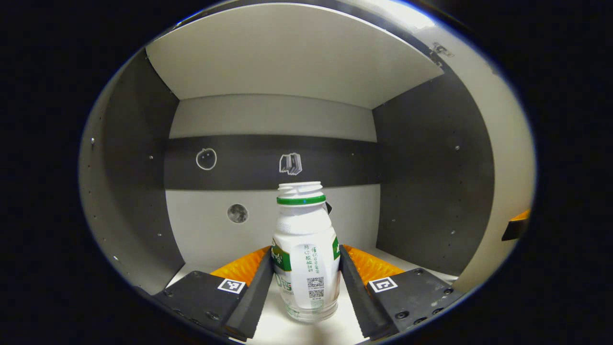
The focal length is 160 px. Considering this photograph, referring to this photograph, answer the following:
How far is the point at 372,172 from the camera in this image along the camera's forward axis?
34.5 cm

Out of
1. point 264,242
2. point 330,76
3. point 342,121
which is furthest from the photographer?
point 342,121

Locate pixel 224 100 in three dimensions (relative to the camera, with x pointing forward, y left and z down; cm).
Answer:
(26.1, 17.5, -18.3)

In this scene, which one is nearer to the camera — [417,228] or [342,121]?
[417,228]

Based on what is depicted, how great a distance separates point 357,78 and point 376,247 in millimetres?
468

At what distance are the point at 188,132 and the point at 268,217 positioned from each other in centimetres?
25.9

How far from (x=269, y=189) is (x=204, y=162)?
0.465 ft

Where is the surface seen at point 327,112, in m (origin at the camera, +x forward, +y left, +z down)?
(0.322, -0.050, -0.163)

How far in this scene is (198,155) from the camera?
0.241 meters

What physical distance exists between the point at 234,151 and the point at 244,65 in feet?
0.596

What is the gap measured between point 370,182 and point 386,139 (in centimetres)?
12.8

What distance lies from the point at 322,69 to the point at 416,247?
43.9 centimetres

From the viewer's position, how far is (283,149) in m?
0.288

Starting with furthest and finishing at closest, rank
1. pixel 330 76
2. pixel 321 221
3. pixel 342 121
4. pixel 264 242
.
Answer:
pixel 342 121, pixel 264 242, pixel 330 76, pixel 321 221

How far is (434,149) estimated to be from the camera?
0.201m

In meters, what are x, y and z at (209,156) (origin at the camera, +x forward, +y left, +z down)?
(0.248, 0.182, -0.040)

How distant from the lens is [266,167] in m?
0.277

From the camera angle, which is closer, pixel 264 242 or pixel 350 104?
pixel 264 242

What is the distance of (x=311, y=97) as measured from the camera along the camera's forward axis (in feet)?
1.024

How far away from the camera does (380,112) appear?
33.3 cm

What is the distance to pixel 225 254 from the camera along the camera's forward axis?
24.4 cm

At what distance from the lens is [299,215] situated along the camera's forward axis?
0.106 m

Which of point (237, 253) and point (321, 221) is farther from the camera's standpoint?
point (237, 253)
